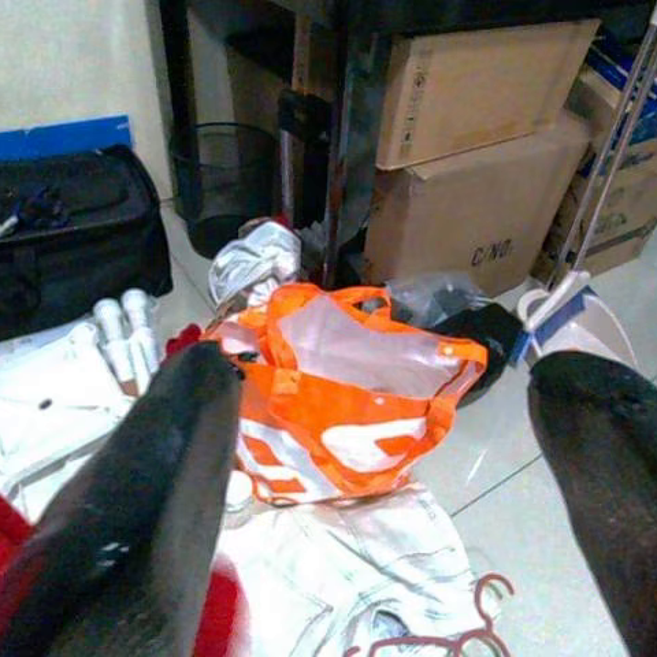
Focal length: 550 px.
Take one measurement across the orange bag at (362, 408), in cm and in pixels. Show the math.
True size ≈ 29.9 cm
Edge pixels: (336, 292), (382, 492)
Size in the image = √((382 − 336)² + (492 − 292)²) = 205 px
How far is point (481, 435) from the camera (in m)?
1.008
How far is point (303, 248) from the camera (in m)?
1.084
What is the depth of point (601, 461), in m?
0.078
